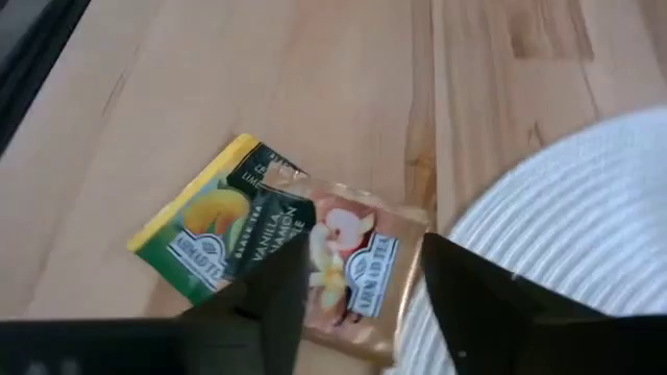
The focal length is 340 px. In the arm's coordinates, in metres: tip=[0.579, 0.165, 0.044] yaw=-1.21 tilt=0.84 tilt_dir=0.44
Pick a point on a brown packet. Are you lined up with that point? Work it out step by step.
Brown packet: pixel (349, 270)
Going straight down, the gripper lands at: (372, 272)
Error right in the picture ≈ -0.010 m
Error up in the picture ≈ 0.001 m
Picture right, in the arm's axes = (cos(yaw), sin(yaw)) = (cos(-1.21), sin(-1.21)) = (0.353, -0.936)
Picture up, in the arm's axes = (-sin(yaw), cos(yaw)) = (0.936, 0.353)
Move = error right × picture right + error up × picture up = -0.010 × (0.353, -0.936) + 0.001 × (0.936, 0.353) = (-0.003, 0.010) m
Target = tip + move = (0.579, 0.165) + (-0.003, 0.010) = (0.576, 0.175) m
Length of the move = √((-0.003)² + 0.010²) = 0.010 m
Lined up (within 0.02 m)? 0.010 < 0.02, so yes
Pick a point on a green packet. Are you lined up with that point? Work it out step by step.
Green packet: pixel (214, 234)
Going straight down, the gripper lands at: (372, 272)
Error right in the picture ≈ -0.071 m
Error up in the picture ≈ 0.017 m
Picture right, in the arm's axes = (cos(yaw), sin(yaw)) = (cos(-1.21), sin(-1.21)) = (0.353, -0.936)
Picture up, in the arm's axes = (-sin(yaw), cos(yaw)) = (0.936, 0.353)
Move = error right × picture right + error up × picture up = -0.071 × (0.353, -0.936) + 0.017 × (0.936, 0.353) = (-0.009, 0.072) m
Target = tip + move = (0.579, 0.165) + (-0.009, 0.072) = (0.570, 0.237) m
Length of the move = √((-0.009)² + 0.072²) = 0.073 m
Lined up (within 0.02 m)? 0.073 ≥ 0.02, so no
